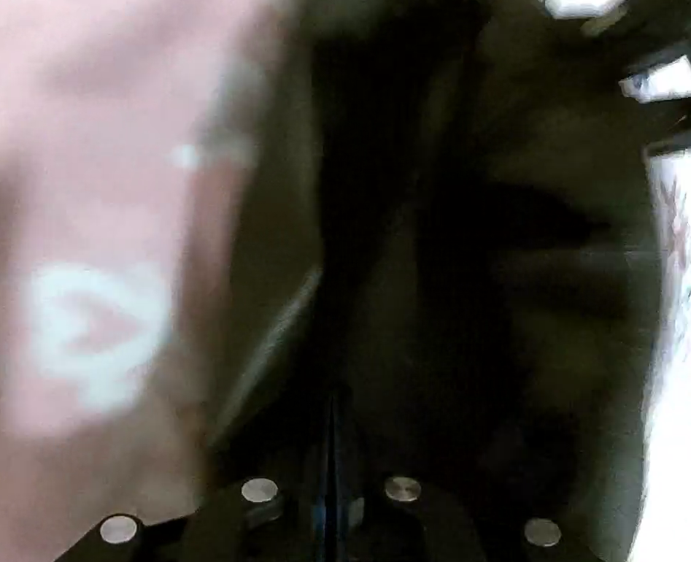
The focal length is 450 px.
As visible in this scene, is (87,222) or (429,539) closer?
(429,539)

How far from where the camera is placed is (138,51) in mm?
103

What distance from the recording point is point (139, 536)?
0.059 metres

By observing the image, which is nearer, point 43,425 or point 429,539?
point 429,539

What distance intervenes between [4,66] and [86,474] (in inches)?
4.24

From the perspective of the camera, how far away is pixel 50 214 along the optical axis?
9.1cm

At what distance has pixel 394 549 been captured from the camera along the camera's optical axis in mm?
66

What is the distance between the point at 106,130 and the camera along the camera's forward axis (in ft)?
0.325

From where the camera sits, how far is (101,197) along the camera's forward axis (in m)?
0.099

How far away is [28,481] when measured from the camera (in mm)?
83

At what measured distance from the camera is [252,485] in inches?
3.00

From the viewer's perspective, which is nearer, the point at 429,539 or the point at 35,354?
the point at 429,539

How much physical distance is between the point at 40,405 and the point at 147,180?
64 millimetres

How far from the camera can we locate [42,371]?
89 mm

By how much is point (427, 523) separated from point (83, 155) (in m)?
0.112

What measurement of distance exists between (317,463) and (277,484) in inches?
0.43

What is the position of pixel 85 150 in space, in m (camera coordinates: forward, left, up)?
(0.096, 0.065, 0.033)

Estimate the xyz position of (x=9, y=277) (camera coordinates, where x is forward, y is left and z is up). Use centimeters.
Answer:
(8.4, 7.9, 0.1)

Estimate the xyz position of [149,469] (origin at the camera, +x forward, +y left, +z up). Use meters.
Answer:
(0.106, 0.053, -0.052)

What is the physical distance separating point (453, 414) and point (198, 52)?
13.8 cm
